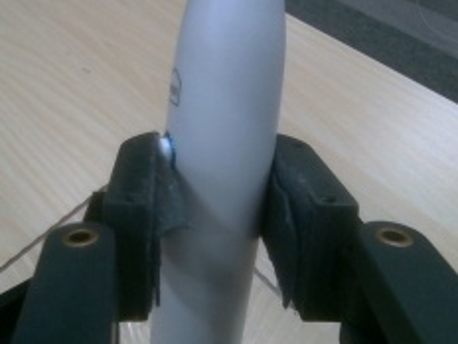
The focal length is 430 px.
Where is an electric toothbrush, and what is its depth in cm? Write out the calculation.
Pixel: (228, 99)
Edges: (166, 132), (274, 145)
Apparent size = √((274 − 166)² + (145 − 132)²) = 109 px
Real size ≈ 2.3 cm
Distance from the camera = focal length × real size / apparent size = 430 × 2.3 / 109 = 9.1 cm
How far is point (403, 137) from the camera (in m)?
0.333
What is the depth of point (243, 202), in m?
0.089
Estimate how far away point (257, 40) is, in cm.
8.2
